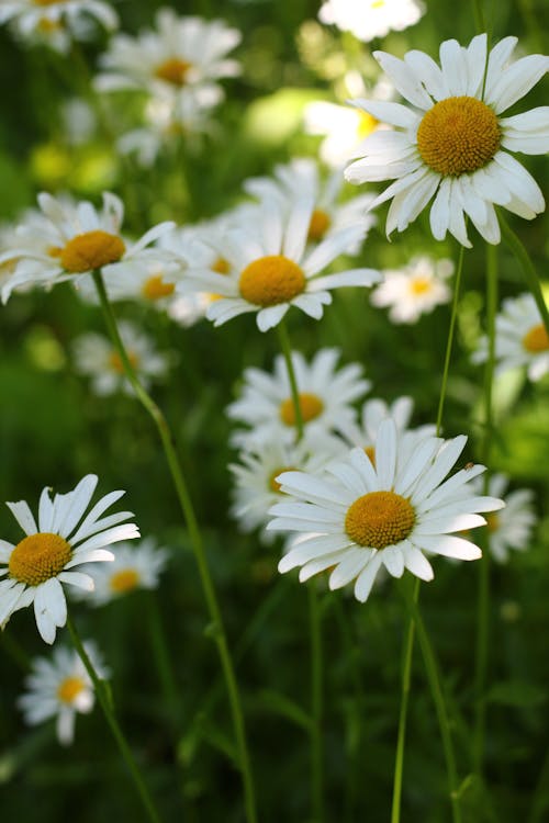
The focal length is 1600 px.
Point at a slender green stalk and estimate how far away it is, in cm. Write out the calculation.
Pixel: (486, 556)
Edges: (478, 771), (491, 249)
Size in pixels = sqrt((491 - 478)^2 + (771 - 249)^2) = 522 px
Physical size ≈ 14.3 cm
Distance from the camera = focal length * physical size / size in pixels = 1600 * 14.3 / 522 = 43.8 cm
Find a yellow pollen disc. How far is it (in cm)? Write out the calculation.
Pixel: (458, 136)
Edges: (421, 155), (495, 116)
Size in pixels = sqrt((495 - 421)^2 + (155 - 116)^2) = 84 px
Physical size ≈ 1.9 cm
Distance from the camera = focal length * physical size / size in pixels = 1600 * 1.9 / 84 = 36.2 cm
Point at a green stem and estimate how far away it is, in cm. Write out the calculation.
Pixel: (450, 340)
Edges: (437, 435), (463, 246)
Size in pixels = sqrt((463 - 437)^2 + (435 - 246)^2) = 191 px
Physical size ≈ 4.3 cm
Distance from the camera = focal length * physical size / size in pixels = 1600 * 4.3 / 191 = 36.0 cm
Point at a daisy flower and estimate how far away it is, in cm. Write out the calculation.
Pixel: (381, 511)
Edges: (267, 527), (502, 500)
Size in pixels = sqrt((502 - 267)^2 + (527 - 500)^2) = 237 px
Physical size ≈ 5.4 cm
Distance from the camera = focal length * physical size / size in pixels = 1600 * 5.4 / 237 = 36.5 cm
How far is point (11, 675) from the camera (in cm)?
62.5
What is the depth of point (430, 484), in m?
0.37
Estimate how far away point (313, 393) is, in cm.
53.8
